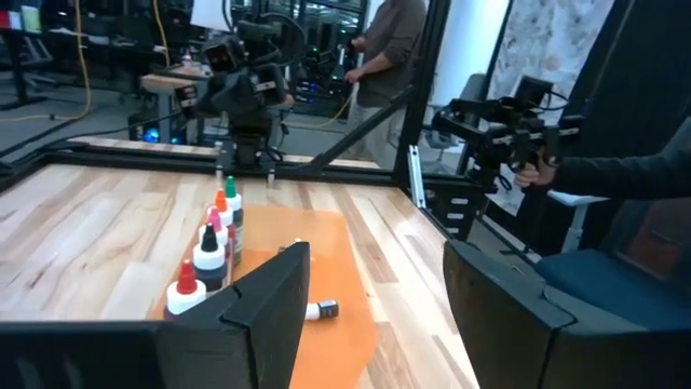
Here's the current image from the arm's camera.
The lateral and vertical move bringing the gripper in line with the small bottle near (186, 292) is 0.13 meters left and 0.10 meters down.
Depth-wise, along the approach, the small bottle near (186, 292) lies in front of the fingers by 0.12 meters.
